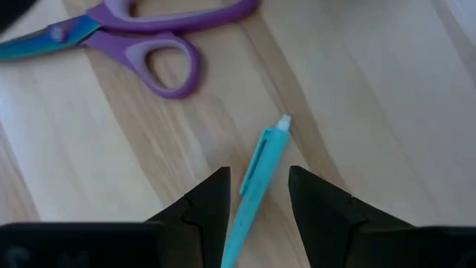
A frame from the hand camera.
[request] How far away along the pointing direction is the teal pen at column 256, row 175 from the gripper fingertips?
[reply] ~0.015m
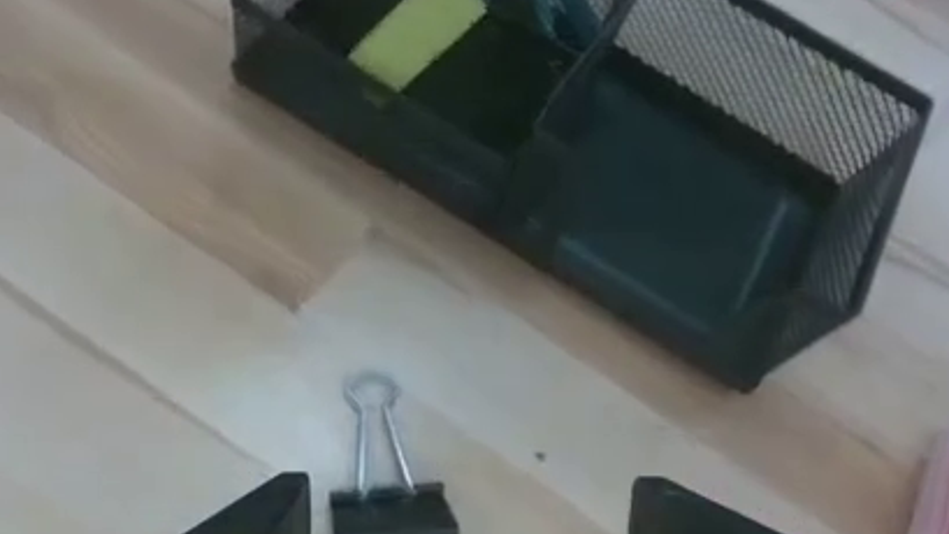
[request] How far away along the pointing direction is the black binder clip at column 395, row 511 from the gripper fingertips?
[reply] ~0.087m
